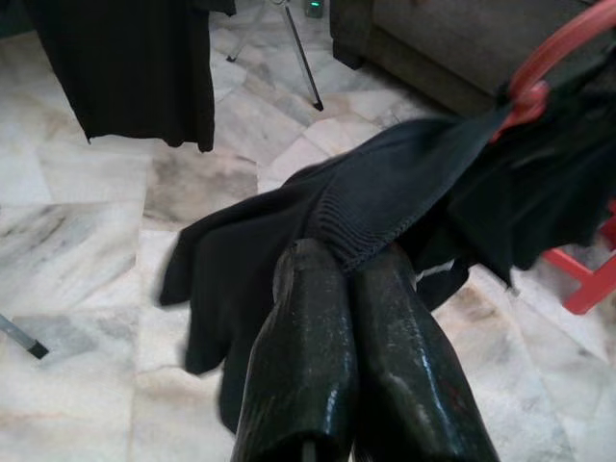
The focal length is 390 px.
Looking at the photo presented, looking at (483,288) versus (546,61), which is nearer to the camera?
(546,61)

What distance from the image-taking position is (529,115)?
14.3 centimetres

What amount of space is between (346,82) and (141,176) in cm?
83.4

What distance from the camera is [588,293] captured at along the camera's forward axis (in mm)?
934

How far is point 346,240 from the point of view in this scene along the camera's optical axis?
8.5 cm

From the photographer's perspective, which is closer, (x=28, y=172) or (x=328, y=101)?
(x=28, y=172)

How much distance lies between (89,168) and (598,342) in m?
1.388

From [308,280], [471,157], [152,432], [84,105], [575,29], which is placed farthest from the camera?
[84,105]

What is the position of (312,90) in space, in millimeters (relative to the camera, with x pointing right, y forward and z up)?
(2, 1317, 478)

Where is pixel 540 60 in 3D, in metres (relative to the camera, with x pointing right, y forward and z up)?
(0.088, 0.147, 0.066)

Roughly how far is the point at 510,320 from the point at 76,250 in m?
1.064

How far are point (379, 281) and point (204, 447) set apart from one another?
0.811 metres

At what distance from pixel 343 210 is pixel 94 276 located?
936mm

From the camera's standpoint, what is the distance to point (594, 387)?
2.921 ft

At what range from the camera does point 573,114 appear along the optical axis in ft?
0.475

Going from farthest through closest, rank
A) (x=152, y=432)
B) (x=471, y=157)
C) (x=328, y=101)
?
(x=328, y=101) > (x=152, y=432) > (x=471, y=157)

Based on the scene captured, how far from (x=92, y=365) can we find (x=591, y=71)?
35.40 inches

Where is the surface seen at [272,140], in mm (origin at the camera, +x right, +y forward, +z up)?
(-122, 1216, 286)

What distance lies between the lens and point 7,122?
108.8 centimetres

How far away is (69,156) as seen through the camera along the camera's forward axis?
1.050m

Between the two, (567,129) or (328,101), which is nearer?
(567,129)

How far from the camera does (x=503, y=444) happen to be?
0.788 m

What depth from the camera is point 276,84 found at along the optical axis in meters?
1.369
